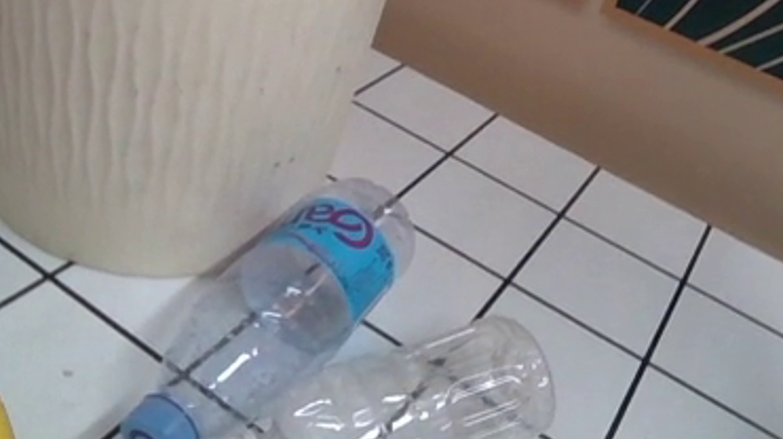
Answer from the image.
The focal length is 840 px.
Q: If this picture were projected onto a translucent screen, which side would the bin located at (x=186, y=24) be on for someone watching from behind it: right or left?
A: right
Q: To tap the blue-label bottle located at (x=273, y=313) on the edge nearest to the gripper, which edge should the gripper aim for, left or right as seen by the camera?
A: right
